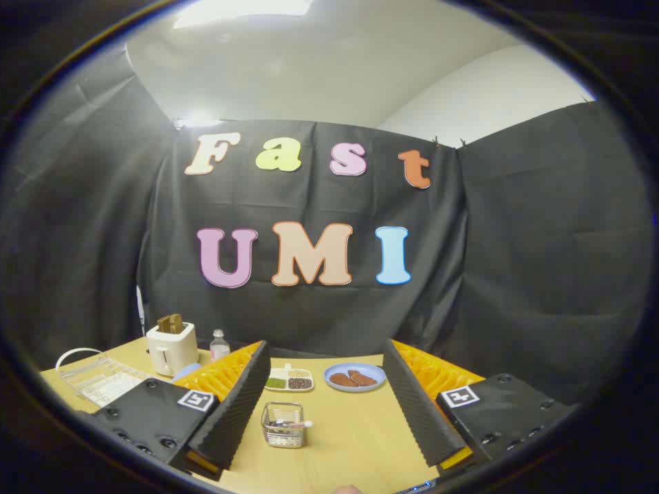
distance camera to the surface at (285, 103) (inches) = 68.4
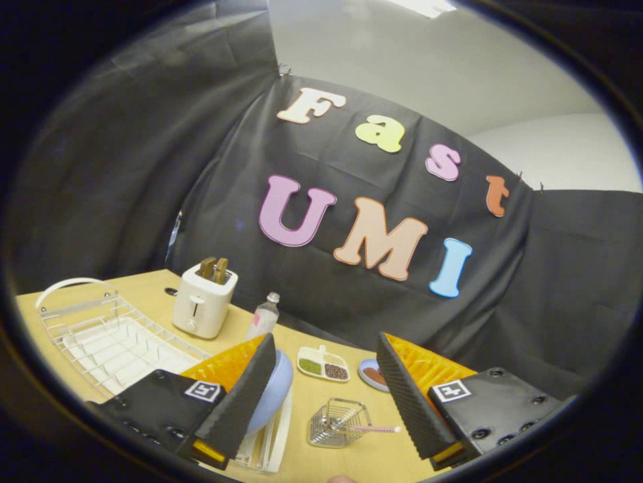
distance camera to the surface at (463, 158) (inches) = 37.3
